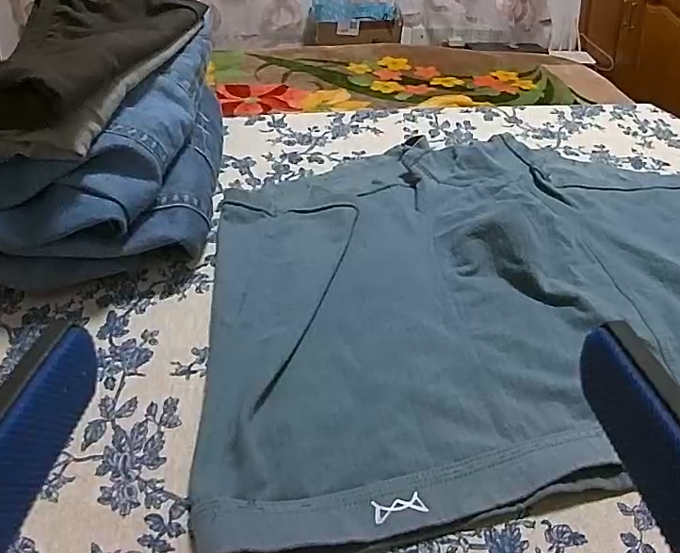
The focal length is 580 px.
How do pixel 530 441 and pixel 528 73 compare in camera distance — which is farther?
pixel 528 73

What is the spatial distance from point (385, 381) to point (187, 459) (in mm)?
105

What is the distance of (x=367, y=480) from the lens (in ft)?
0.803

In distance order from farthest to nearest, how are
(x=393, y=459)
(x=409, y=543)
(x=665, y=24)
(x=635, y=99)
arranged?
1. (x=635, y=99)
2. (x=665, y=24)
3. (x=393, y=459)
4. (x=409, y=543)

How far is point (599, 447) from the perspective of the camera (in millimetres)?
245

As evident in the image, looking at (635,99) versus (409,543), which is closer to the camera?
(409,543)

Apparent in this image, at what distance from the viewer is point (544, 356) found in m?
0.299

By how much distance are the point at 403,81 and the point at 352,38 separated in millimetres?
649

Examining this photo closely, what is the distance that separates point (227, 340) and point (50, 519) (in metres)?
0.135

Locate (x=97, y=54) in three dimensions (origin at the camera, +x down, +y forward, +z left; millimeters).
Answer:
(-123, 295, 142)

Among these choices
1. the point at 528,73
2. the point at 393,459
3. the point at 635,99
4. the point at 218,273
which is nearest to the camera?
the point at 393,459

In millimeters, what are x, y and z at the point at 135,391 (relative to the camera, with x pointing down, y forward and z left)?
(63, 284, 105)

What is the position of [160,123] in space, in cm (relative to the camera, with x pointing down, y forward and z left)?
(-9.4, 34.7, 11.5)

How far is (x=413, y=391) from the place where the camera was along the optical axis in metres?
0.285

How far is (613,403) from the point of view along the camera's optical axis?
0.318 feet

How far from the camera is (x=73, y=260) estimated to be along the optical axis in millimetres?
319

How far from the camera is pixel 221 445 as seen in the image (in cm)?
25.8

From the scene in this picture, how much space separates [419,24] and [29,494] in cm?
229.4

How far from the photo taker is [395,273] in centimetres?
35.5

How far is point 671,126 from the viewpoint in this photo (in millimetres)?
531

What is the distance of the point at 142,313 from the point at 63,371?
239 mm

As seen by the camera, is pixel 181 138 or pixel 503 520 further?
pixel 181 138

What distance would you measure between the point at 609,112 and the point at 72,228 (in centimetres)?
53.0
